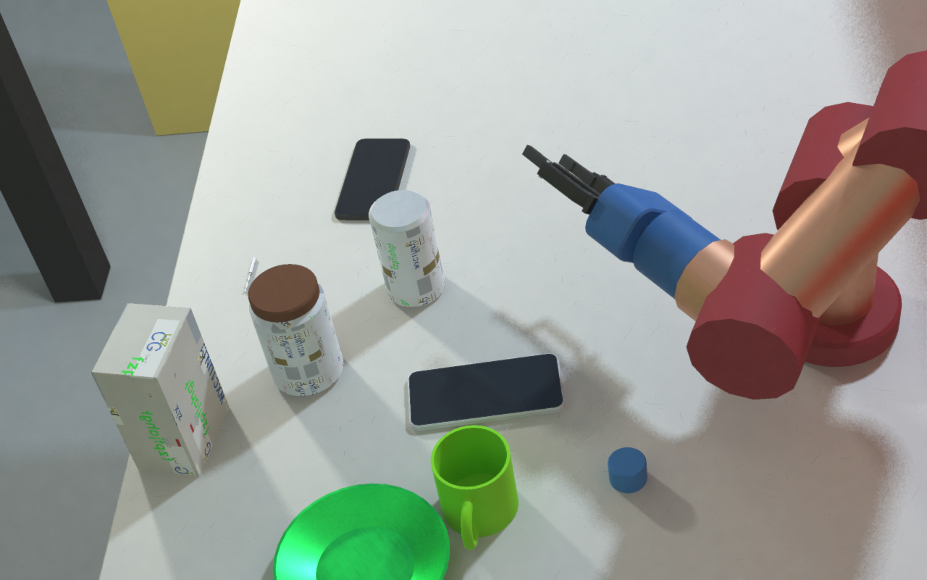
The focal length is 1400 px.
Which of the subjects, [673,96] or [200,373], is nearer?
[200,373]

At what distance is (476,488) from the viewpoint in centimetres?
127.8

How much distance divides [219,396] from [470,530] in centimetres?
34.0

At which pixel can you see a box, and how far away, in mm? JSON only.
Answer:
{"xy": [161, 388], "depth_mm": 1331}

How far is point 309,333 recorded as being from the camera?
1.420m

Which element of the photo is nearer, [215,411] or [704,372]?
[704,372]

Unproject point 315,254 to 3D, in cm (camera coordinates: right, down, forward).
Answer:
(-17.3, -4.2, 163.9)

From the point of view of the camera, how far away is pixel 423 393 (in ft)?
4.778

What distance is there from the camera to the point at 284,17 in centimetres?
199.3

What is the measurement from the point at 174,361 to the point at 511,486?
346 millimetres

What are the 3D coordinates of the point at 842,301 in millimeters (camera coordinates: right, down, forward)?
(375, 11, 1388)

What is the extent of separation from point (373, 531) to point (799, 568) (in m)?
0.398

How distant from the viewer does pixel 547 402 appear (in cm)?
142.6

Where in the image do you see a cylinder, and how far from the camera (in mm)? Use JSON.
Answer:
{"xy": [627, 470], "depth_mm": 1331}

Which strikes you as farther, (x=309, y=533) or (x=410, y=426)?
(x=410, y=426)

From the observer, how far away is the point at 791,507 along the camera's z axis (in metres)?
1.310

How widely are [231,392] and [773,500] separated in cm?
57.8

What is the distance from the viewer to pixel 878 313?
1416mm

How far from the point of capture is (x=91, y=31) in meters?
3.604
